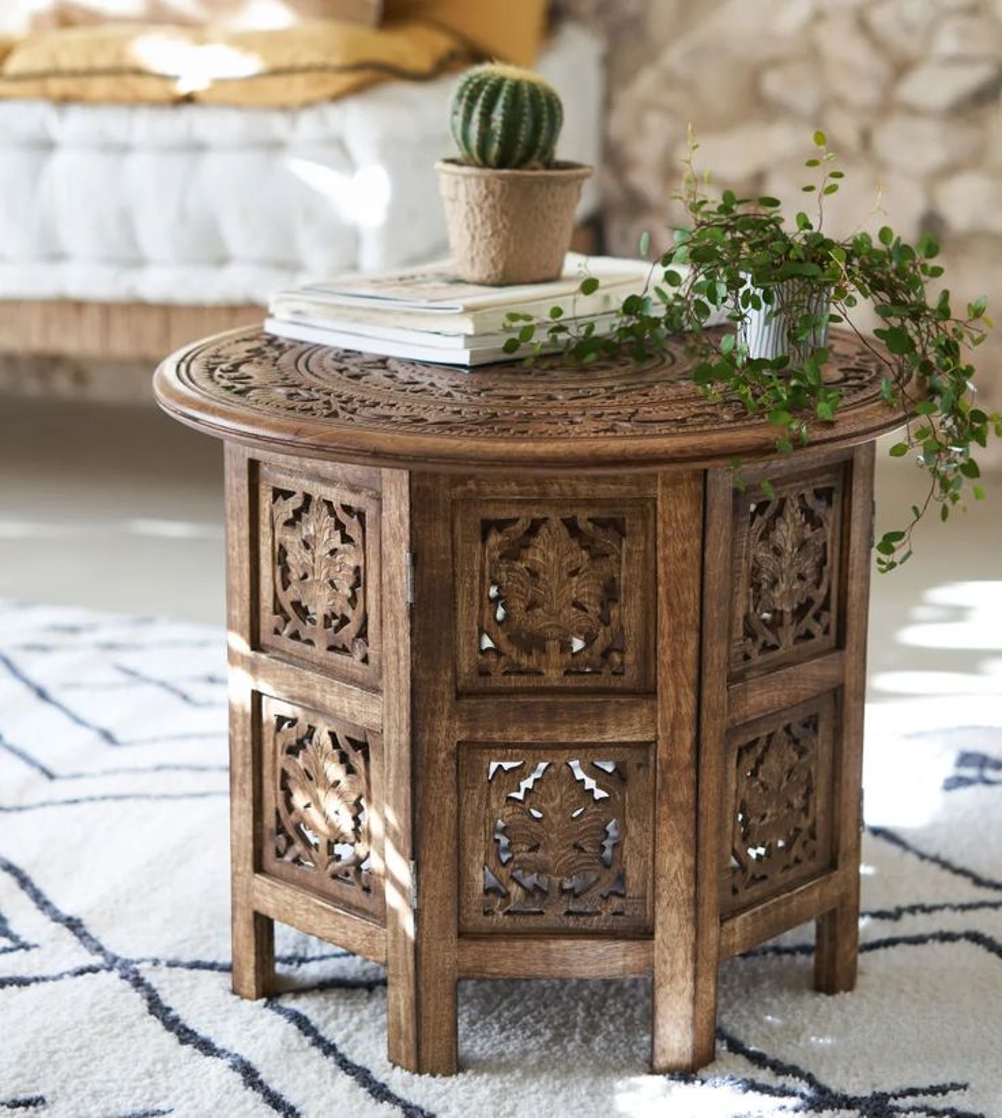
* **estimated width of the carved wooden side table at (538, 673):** 2.0 feet
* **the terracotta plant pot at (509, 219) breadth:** 0.3 feet
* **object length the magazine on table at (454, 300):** 0.9 feet
